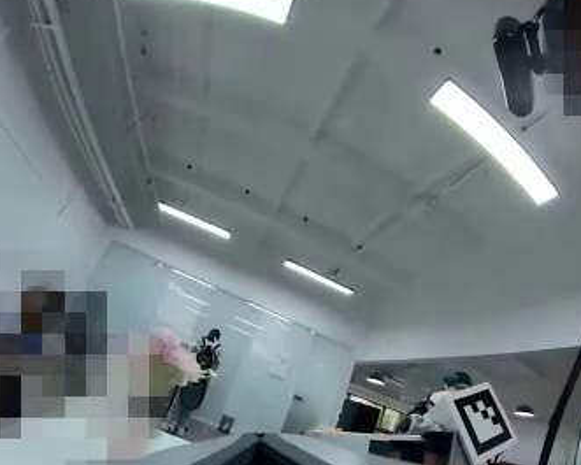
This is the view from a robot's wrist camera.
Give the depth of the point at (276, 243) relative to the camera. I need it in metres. 5.40 metres
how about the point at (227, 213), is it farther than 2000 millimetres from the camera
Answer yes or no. Yes
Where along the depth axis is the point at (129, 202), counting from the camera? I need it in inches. 181 inches
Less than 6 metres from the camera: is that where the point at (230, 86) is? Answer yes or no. Yes
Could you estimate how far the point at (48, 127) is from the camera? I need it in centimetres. 251 centimetres
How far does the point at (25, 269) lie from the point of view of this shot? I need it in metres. 2.54 metres
